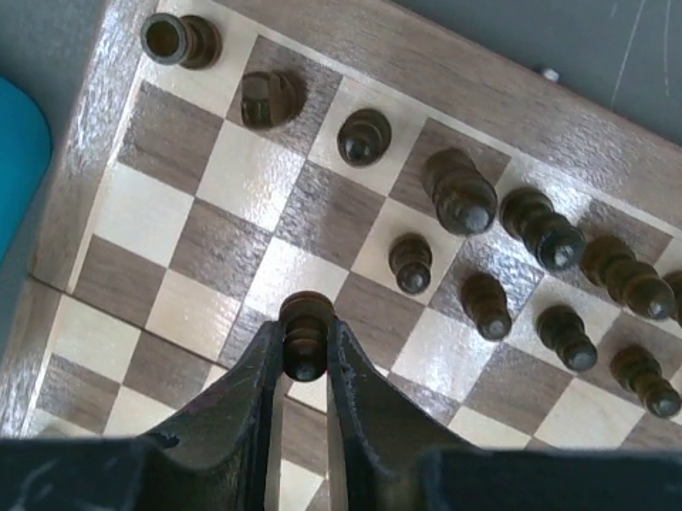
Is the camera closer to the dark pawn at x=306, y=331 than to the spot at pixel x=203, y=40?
Yes

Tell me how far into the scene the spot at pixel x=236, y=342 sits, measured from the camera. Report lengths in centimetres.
21.3 centimetres

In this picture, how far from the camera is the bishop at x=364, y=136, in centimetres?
14.7 centimetres

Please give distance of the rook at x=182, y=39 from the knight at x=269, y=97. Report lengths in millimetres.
29 millimetres

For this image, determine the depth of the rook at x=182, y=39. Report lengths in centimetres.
15.1 centimetres

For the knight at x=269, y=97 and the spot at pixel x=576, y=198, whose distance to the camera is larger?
The spot at pixel x=576, y=198

